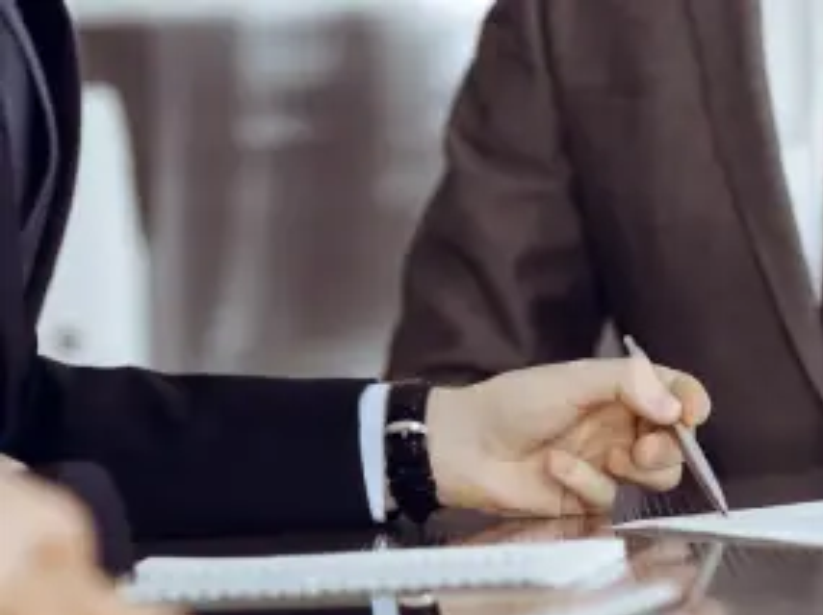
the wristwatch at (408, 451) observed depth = 140 cm
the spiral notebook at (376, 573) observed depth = 115 cm
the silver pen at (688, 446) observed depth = 136 cm
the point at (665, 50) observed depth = 180 cm
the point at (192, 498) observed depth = 139 cm
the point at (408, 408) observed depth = 142 cm
